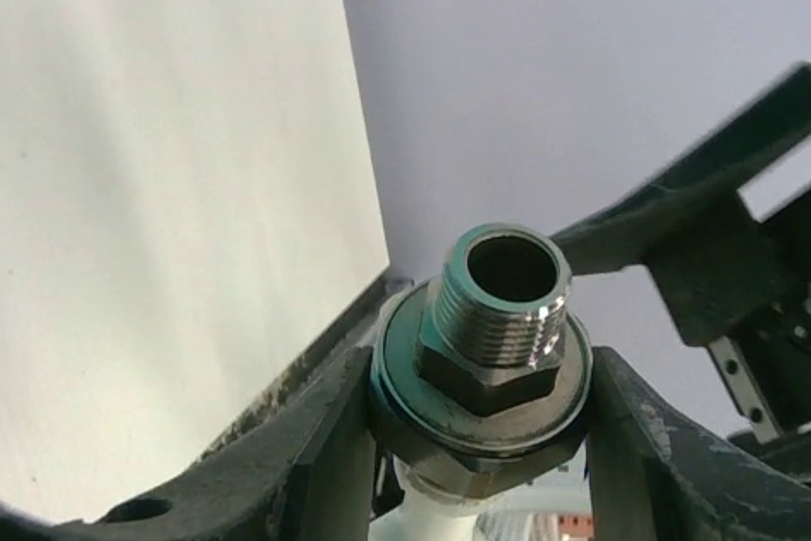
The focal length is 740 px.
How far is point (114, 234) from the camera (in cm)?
41.5
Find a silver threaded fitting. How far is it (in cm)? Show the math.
Location: (483, 316)
Opposite edges: (472, 361), (536, 233)
Size in pixels = sqrt((536 - 472)^2 + (361 - 233)^2) = 143 px
Real size: about 2.3 cm
Distance = focal length * real size / size in pixels = 740 * 2.3 / 143 = 11.9 cm
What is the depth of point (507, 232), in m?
0.121
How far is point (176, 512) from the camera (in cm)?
7.0
